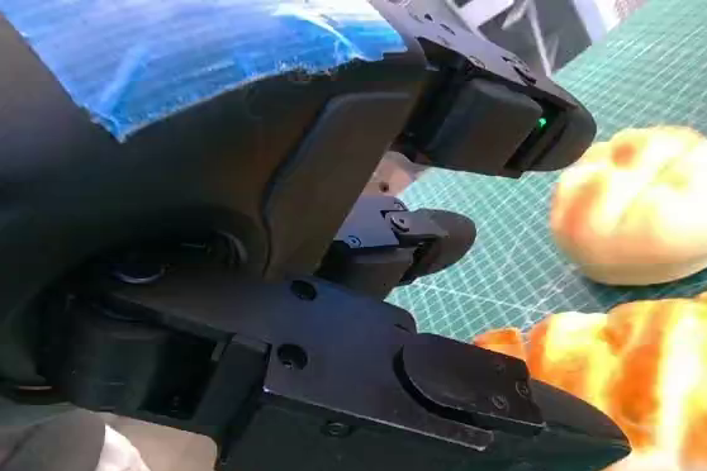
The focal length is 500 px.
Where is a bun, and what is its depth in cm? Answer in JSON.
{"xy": [650, 203], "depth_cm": 19.4}
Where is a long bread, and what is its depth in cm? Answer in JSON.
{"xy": [670, 380], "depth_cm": 13.4}
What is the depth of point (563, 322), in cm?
16.2
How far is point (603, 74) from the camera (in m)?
0.382
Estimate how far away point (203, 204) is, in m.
0.062
